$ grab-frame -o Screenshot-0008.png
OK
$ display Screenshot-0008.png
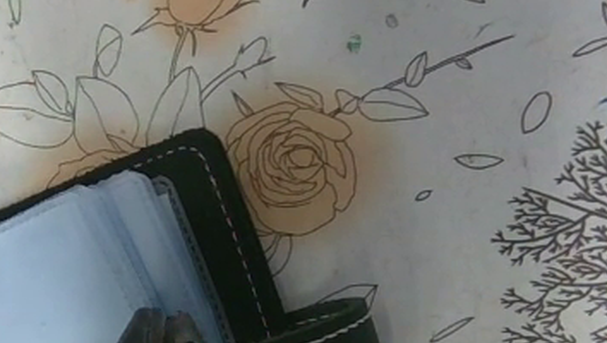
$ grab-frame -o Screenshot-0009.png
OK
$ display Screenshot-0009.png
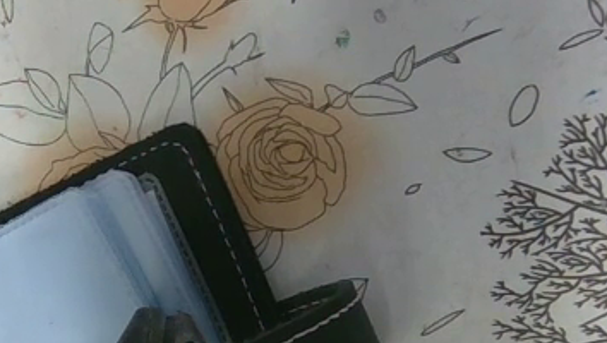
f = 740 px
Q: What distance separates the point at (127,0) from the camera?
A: roughly 150mm
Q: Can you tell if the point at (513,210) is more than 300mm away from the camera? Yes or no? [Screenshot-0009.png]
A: no
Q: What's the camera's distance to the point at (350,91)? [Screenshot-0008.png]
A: roughly 143mm
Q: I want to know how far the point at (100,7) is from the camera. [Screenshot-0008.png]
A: roughly 151mm
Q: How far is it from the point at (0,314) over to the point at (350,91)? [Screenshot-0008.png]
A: roughly 87mm
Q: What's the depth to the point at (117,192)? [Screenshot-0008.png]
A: roughly 146mm
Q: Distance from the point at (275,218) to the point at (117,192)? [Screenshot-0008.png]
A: roughly 32mm
